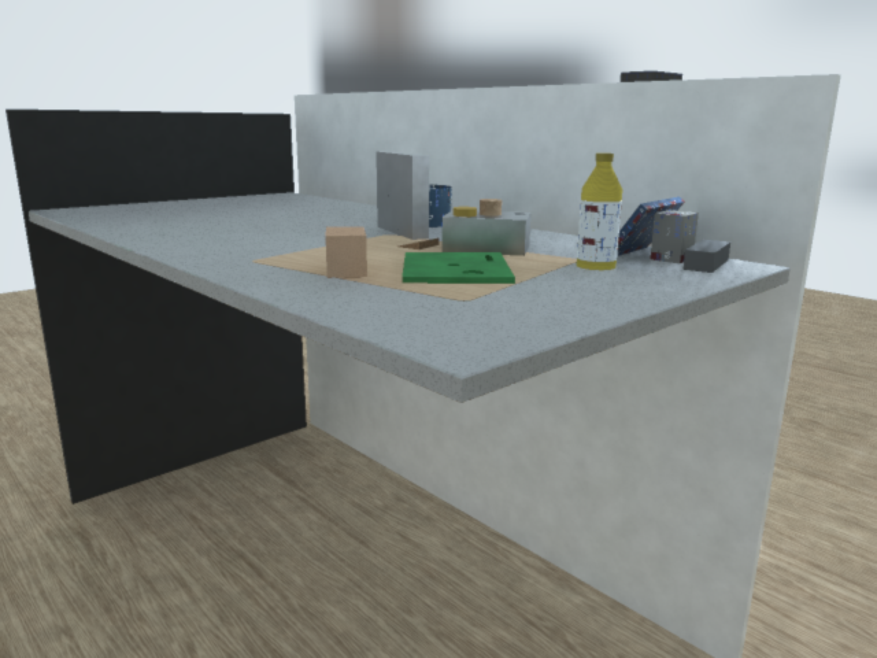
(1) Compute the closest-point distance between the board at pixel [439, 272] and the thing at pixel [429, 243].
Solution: 7.9 cm.
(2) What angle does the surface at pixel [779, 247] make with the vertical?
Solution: 0°.
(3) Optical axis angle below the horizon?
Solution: 17°.
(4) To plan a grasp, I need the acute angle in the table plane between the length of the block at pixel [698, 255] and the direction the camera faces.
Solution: 33°.
